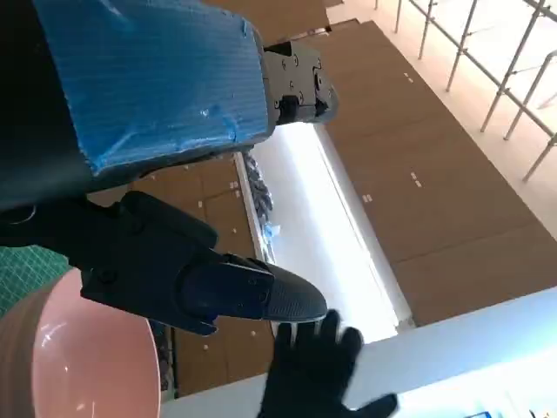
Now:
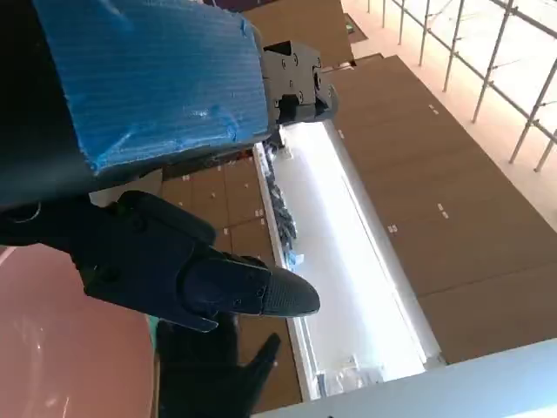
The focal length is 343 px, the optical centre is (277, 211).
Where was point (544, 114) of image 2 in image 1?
[515, 82]
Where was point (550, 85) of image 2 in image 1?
[521, 53]
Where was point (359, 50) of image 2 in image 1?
[335, 15]
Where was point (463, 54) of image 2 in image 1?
[439, 20]
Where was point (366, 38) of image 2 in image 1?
[342, 3]
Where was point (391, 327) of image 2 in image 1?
[365, 294]
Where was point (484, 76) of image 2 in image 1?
[458, 43]
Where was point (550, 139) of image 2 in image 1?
[520, 108]
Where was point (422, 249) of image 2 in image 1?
[396, 218]
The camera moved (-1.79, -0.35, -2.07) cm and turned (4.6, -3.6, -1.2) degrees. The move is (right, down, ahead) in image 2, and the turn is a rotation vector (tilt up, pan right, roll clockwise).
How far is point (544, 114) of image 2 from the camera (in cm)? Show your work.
Same point in image 1: (515, 82)
Lens distortion: small
Without the rotation = (515, 82) rotated by (-4.6, 3.6, 1.2) degrees = (544, 113)
Disparity in y = 113 - 114 = -1 px, too small to triangulate
Depth ≈ 270.2 cm
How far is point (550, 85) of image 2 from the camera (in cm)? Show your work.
Same point in image 1: (521, 53)
Lens distortion: small
Without the rotation = (521, 53) rotated by (-4.6, 3.6, 1.2) degrees = (549, 84)
Disparity in x = 549 - 550 = -1 px, too small to triangulate
Depth ≈ 264.8 cm
